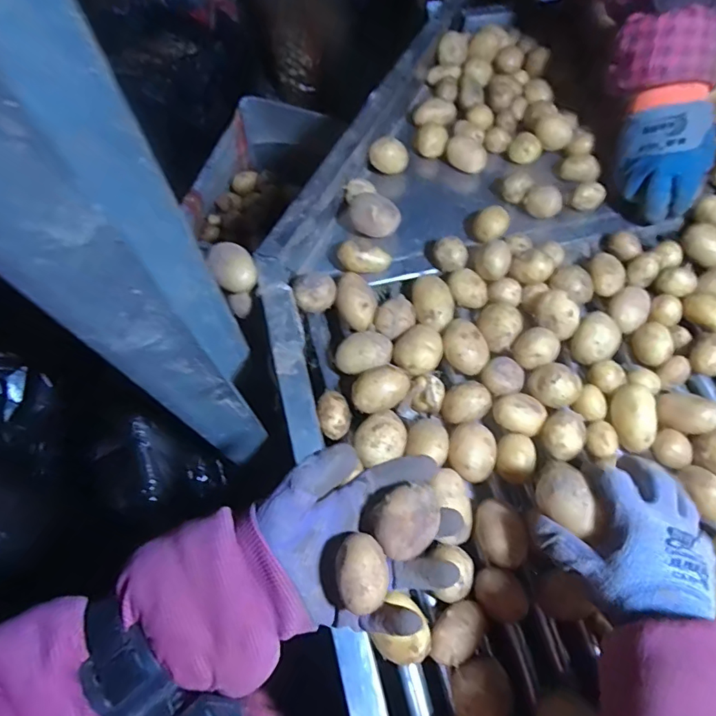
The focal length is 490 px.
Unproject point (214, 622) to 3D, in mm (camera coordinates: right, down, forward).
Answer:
(-78, 143, 267)

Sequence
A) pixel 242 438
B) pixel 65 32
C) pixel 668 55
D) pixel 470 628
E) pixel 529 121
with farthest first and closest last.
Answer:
pixel 529 121 → pixel 668 55 → pixel 242 438 → pixel 470 628 → pixel 65 32

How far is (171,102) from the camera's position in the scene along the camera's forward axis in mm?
1335

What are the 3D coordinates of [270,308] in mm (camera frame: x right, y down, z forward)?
(-82, -46, 472)

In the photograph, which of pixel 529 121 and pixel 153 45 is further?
pixel 153 45

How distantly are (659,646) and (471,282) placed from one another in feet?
1.153

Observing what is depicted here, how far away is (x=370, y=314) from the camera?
49.6 cm

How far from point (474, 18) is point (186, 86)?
914 mm

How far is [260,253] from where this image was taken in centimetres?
49.9

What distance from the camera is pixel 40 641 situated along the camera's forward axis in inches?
10.19

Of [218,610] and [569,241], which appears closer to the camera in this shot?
[218,610]

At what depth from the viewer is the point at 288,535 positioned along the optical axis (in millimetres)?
289

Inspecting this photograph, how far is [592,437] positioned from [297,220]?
36.0 cm

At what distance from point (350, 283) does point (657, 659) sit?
0.382 metres

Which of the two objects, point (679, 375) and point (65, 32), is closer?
point (65, 32)

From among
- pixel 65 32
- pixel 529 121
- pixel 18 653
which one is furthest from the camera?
pixel 529 121

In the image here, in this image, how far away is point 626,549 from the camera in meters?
0.306

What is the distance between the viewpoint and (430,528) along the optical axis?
30.7 cm

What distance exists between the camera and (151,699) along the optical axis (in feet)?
0.874

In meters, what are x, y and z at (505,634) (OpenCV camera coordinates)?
(0.122, 0.229, 0.400)

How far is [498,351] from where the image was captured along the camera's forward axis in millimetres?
494

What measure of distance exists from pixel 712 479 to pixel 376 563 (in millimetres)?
317

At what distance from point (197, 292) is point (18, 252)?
0.215m
